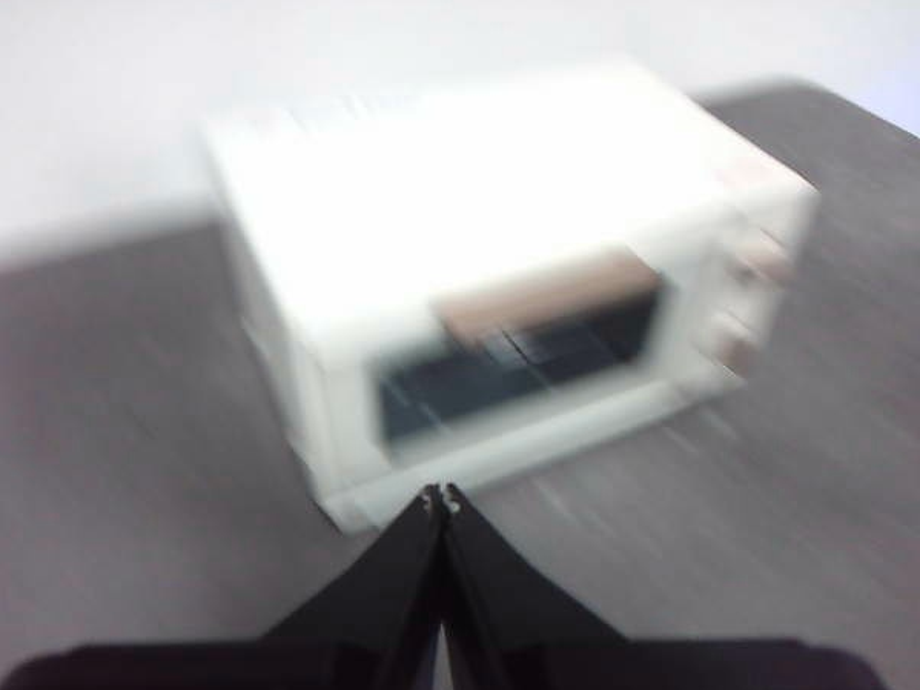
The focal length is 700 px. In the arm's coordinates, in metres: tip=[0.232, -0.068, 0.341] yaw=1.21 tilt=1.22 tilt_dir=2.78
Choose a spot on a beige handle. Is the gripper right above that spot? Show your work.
Beige handle: at (590, 285)
Going straight down, the gripper lands: below the image
Gap right in the image ≈ 0.087 m
Gap up in the image ≈ 0.269 m
Image right, in the arm's axes = (cos(yaw), sin(yaw)) = (cos(1.21), sin(1.21)) = (0.353, 0.936)
Image up, in the arm's axes = (-sin(yaw), cos(yaw)) = (-0.936, 0.353)
Move = gap right * image right + gap up * image up = 0.087 * (0.353, 0.936) + 0.269 * (-0.936, 0.353) = (-0.221, 0.176) m
New position = tip + move = (0.232, -0.068) + (-0.221, 0.176) = (0.011, 0.108) m
Distance to move = sqrt((-0.221)^2 + 0.176^2) = 0.283 m
Lined up (within 0.02 m)? 0.283 >= 0.02, so no
